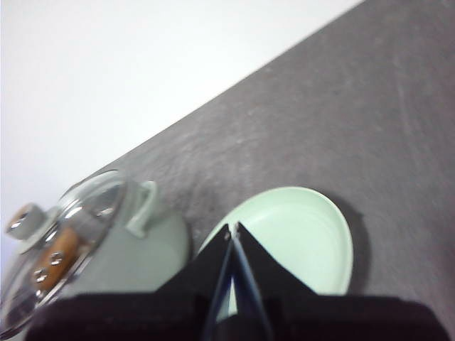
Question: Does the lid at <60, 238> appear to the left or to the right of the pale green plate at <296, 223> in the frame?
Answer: Left

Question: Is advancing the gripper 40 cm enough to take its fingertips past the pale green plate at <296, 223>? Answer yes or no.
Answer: Yes

